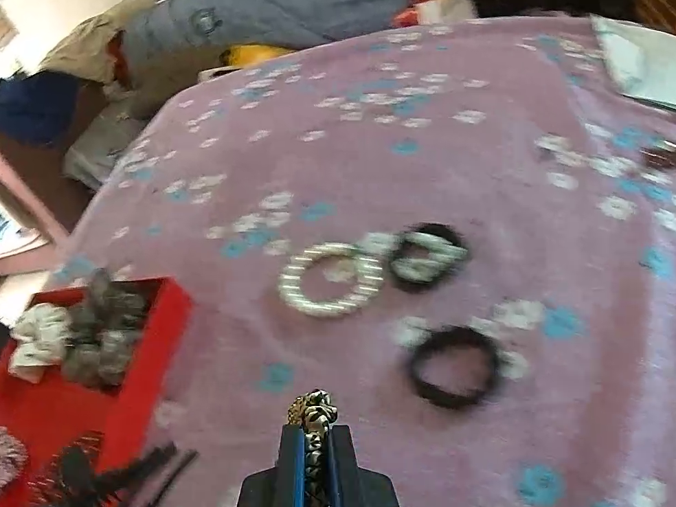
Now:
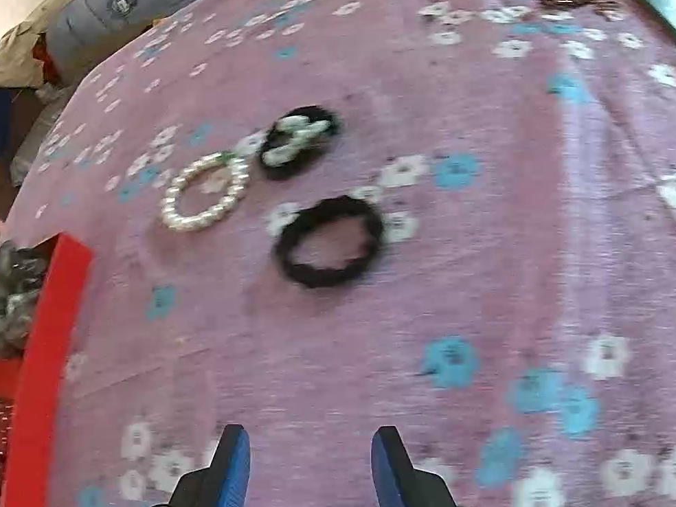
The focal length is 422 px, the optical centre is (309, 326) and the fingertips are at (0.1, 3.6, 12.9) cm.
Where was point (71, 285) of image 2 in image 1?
[170, 332]
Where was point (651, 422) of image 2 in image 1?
out of view
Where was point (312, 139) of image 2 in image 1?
[449, 265]
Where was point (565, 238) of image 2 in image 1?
[637, 400]
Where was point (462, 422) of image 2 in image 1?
out of view
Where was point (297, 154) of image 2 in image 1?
[435, 276]
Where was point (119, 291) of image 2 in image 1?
[226, 354]
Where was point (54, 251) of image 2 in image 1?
[157, 295]
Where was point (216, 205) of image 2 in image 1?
[345, 299]
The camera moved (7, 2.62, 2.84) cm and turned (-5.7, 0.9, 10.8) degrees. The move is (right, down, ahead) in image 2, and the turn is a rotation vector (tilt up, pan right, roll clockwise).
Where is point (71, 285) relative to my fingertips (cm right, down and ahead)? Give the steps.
Match in image 1: (170, 332)
Lens distortion: too large to triangulate
Depth ≈ 29.0 cm
Right of the camera ≈ -18.5 cm
Down from the camera ≈ -3.2 cm
Offset = (right, down, depth) − fingertips = (-18.5, -3.2, 29.0) − (0.1, 3.6, 12.9) = (-18.6, -6.8, 16.1) cm
Would closing now pinch that exact spot? no
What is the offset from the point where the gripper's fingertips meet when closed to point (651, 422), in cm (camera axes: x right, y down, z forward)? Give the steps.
Match in image 1: out of view, so can't triangulate
Depth ≈ 11.4 cm
Right of the camera ≈ 12.6 cm
Down from the camera ≈ 3.6 cm
Offset = (right, down, depth) − fingertips = (12.6, 3.6, 11.4) − (0.1, 3.6, 12.9) = (12.5, 0.0, -1.5) cm
Would closing now pinch that exact spot? no
